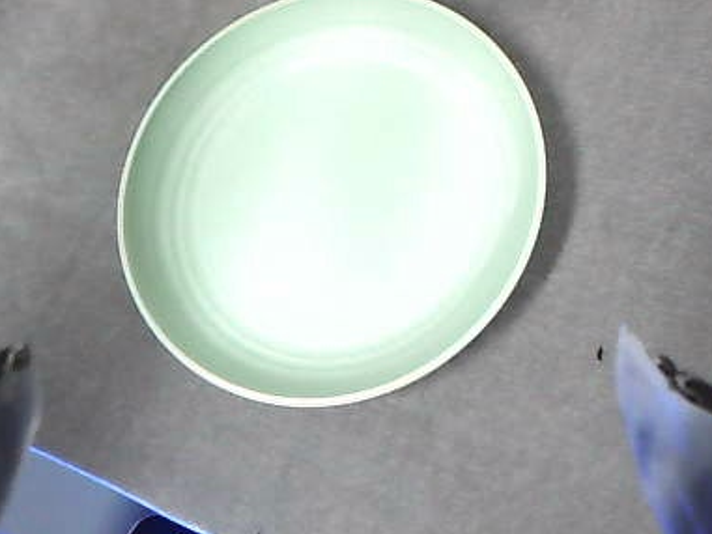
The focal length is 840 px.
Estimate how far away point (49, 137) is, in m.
0.456
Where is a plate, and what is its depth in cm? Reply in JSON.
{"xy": [329, 189], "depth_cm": 39.7}
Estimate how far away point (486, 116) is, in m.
0.379
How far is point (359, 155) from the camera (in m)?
0.398
